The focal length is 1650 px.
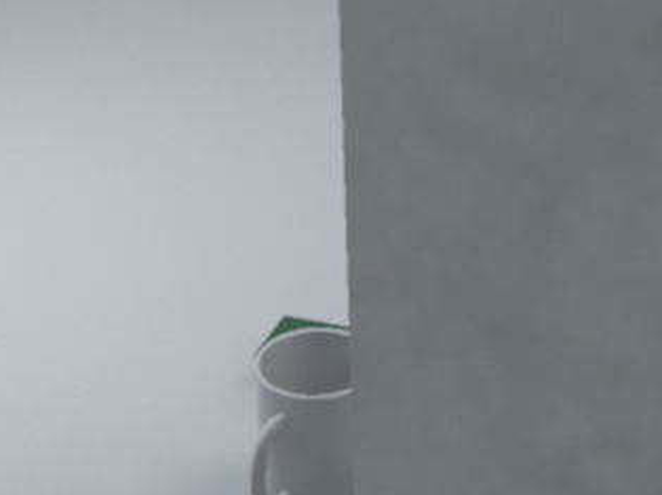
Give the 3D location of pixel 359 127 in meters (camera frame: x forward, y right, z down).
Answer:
(0.591, 0.010, -0.043)

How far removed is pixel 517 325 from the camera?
0.616 m

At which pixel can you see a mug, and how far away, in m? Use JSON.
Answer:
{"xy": [304, 432], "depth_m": 1.044}

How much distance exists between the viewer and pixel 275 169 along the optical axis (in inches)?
60.64

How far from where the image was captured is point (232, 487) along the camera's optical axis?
1131mm

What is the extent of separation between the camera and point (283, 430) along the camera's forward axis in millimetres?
1050

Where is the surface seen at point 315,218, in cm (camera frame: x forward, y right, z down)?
(145.7, -1.4, -2.6)

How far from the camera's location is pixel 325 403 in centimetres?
103.3

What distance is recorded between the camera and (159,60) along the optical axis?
5.809ft

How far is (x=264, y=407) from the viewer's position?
1.056 meters

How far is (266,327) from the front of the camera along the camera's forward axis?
1.305 metres
